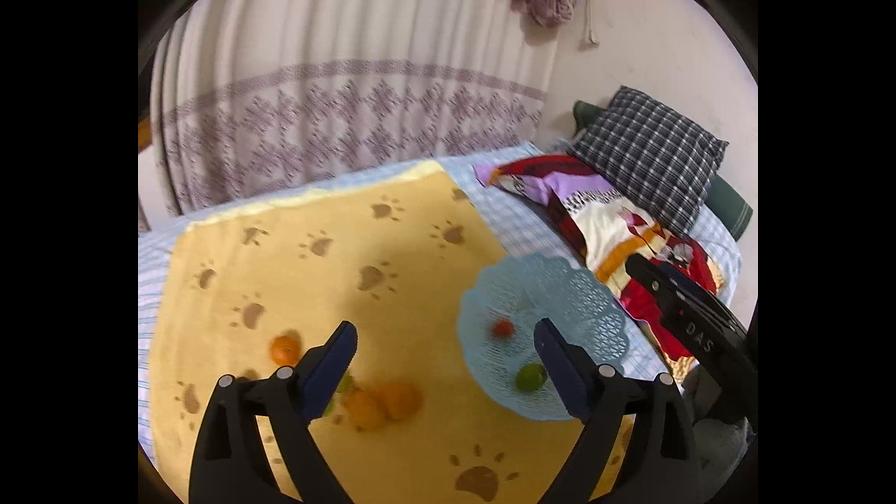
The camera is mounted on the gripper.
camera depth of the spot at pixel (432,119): 30.5 inches
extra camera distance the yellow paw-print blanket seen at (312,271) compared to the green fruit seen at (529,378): 3.8 inches
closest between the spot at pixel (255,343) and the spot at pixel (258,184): the spot at pixel (255,343)
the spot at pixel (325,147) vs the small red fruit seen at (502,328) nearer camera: the small red fruit seen at (502,328)
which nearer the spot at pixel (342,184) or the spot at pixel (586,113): the spot at pixel (342,184)
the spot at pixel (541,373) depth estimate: 8.7 inches
